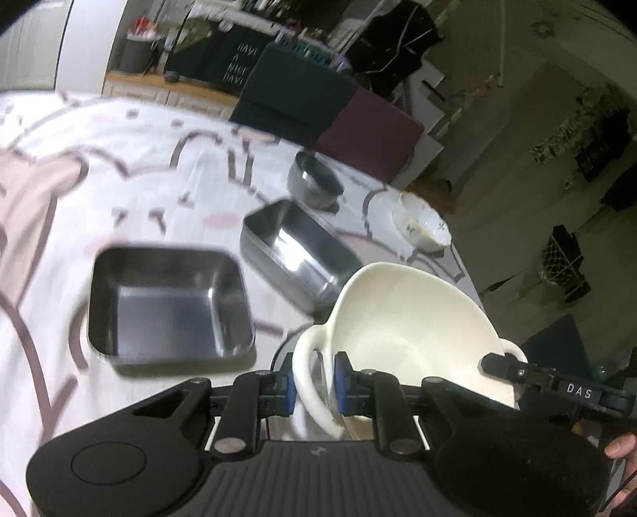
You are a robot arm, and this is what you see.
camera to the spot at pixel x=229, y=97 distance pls Somewhere near 164.4 cm.
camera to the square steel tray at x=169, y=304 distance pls Somewhere near 25.8 cm.
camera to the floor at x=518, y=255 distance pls Somewhere near 216.0 cm.
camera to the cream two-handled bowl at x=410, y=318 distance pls Somewhere near 21.7 cm.
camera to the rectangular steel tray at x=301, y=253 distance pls Somewhere near 38.8 cm.
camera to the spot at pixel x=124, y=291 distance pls Somewhere near 23.7 cm.
